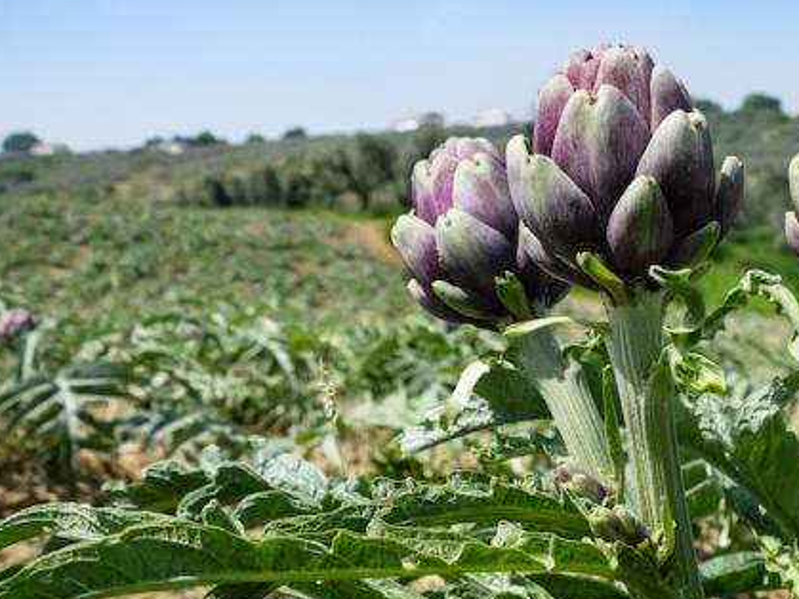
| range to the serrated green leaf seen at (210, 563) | 42.7 cm |
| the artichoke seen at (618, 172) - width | 9.7 cm |
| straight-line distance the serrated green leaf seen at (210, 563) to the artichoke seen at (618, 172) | 22.6 cm |
